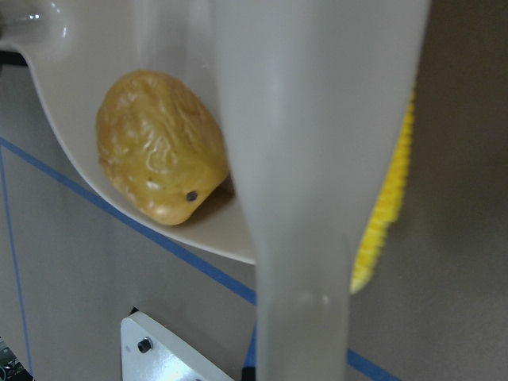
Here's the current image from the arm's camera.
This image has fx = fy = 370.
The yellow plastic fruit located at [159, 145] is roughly 2.9 inches across.
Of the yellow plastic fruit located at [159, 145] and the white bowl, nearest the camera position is the yellow plastic fruit.
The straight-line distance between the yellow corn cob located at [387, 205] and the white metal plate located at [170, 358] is 8.6 inches.
